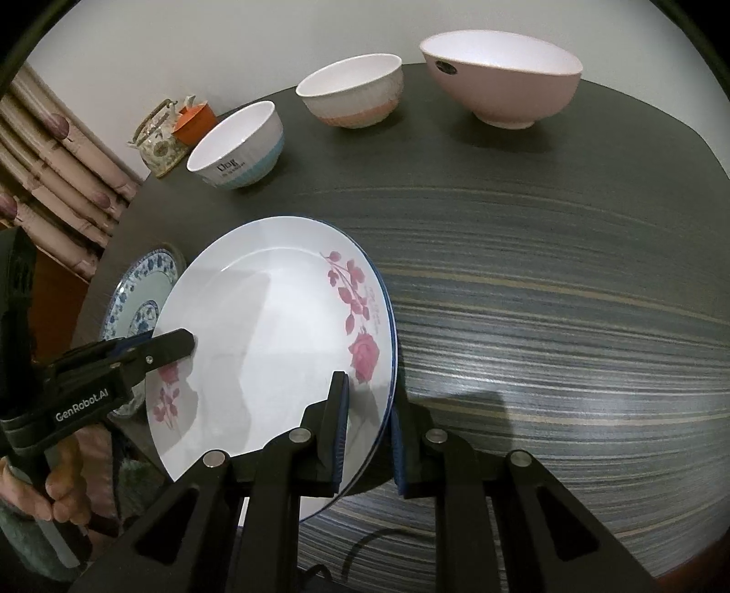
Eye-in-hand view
Is it more than 400 mm from the camera to the spot at pixel (356,220)?
No
please estimate depth for the spot at pixel (504,126)
Looking through the camera, the spot at pixel (504,126) is about 196 mm away.
which is nearer, the spot at pixel (478,382) or the spot at pixel (294,101)
For the spot at pixel (478,382) versus the spot at pixel (294,101), closer to the camera is the spot at pixel (478,382).
Between the spot at pixel (152,195) and the spot at pixel (254,263), which is nearer the lens?
Between the spot at pixel (254,263) and the spot at pixel (152,195), the one more in the foreground is the spot at pixel (254,263).
Tell me the distance from the camera to the spot at pixel (181,101).
The distance from the camera to the spot at pixel (181,101) is 350 mm.
Give me the direct distance from the spot at pixel (504,126) to the spot at pixel (294,101).
Straight-line distance, the spot at pixel (504,126) to the spot at pixel (294,101): 315 mm.
